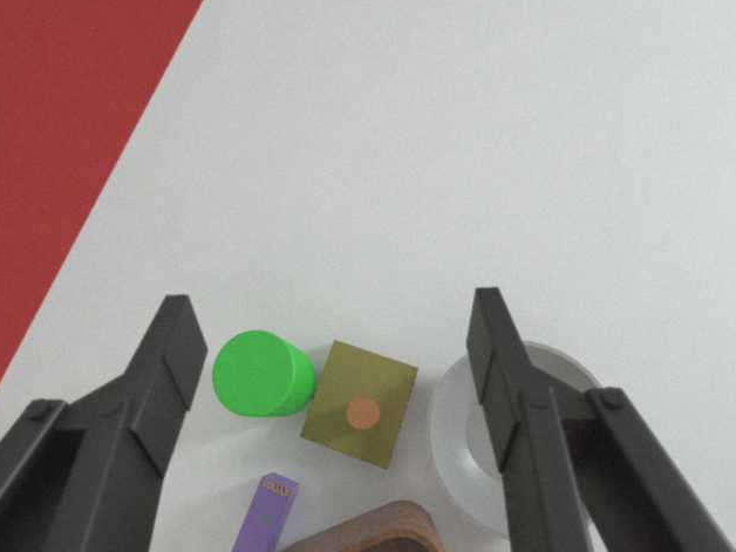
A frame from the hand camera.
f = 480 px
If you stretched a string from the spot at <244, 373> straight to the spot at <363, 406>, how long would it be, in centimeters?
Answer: 8
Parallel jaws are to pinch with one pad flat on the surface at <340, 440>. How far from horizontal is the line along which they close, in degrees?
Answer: 90
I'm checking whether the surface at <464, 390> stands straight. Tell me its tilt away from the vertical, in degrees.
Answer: 47
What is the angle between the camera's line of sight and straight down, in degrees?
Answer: 17
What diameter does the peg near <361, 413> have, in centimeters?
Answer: 2
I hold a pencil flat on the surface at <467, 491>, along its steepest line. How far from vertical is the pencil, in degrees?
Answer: 37
